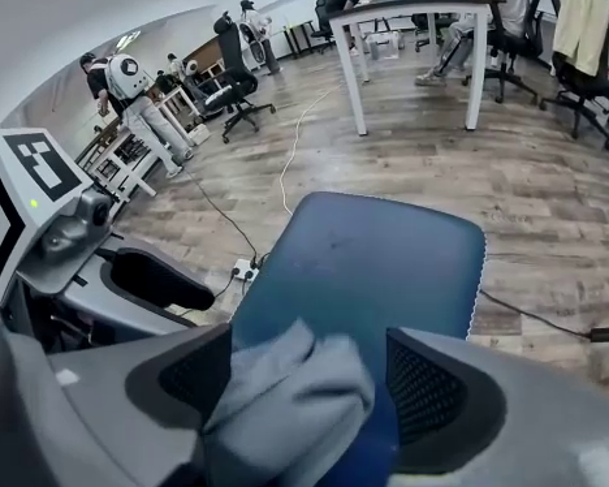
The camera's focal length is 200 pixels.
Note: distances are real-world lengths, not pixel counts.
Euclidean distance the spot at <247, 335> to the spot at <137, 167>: 3405 mm
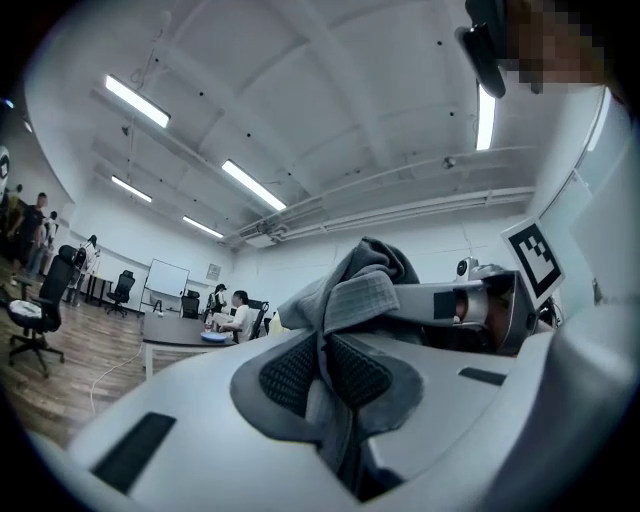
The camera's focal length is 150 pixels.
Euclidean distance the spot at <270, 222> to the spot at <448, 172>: 4035 mm
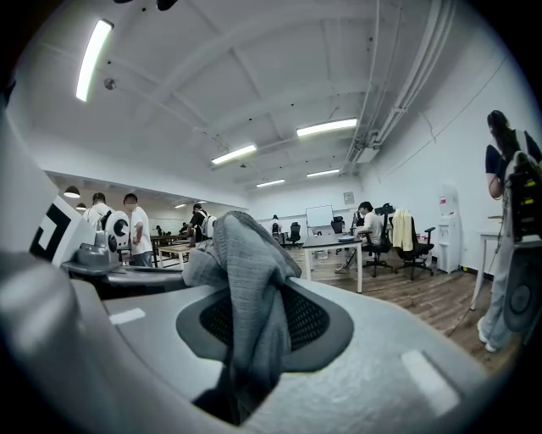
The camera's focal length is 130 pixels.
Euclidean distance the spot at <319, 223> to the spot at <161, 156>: 5872 mm
